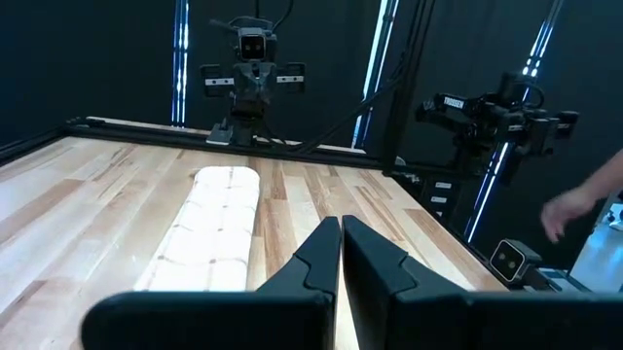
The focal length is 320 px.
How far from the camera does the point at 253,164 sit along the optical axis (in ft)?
2.224

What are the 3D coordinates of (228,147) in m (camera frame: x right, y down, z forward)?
(-0.199, -0.071, 0.730)

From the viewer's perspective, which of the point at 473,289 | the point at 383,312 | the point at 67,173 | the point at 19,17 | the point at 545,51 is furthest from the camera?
the point at 545,51

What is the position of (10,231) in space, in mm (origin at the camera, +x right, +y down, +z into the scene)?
(-337, 60, 347)

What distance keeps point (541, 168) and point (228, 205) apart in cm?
143.0

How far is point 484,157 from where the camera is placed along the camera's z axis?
2.494ft

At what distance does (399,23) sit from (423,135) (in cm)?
38.8

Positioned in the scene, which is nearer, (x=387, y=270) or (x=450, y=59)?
(x=387, y=270)

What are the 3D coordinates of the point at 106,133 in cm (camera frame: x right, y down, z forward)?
(-46.2, -9.9, 69.5)

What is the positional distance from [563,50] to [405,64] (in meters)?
0.858

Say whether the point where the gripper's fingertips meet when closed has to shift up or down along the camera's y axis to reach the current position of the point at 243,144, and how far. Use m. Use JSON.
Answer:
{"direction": "up", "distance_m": 0.099}

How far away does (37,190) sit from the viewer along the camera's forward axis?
43.9cm

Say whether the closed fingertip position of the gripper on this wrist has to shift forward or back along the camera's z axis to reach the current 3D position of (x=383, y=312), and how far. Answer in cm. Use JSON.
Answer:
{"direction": "back", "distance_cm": 4.5}

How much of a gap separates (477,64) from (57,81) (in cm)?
142.1

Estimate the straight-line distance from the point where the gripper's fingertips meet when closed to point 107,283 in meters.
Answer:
0.295

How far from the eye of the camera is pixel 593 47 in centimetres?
114.6

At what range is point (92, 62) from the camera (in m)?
0.996

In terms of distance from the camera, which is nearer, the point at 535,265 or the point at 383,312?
the point at 383,312

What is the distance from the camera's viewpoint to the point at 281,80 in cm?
58.0

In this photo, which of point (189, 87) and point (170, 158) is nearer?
point (170, 158)

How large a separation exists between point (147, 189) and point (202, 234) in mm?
176

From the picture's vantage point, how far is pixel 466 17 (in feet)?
3.474

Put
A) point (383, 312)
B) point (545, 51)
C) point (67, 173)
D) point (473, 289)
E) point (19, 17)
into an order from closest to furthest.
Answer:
point (383, 312), point (473, 289), point (67, 173), point (19, 17), point (545, 51)

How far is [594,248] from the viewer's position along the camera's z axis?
162.9 centimetres

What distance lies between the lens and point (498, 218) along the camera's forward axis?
144.5cm

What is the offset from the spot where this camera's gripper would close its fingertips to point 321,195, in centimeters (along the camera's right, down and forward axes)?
(0.4, 1.4, 47.0)

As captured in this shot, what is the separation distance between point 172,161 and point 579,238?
6.193 feet
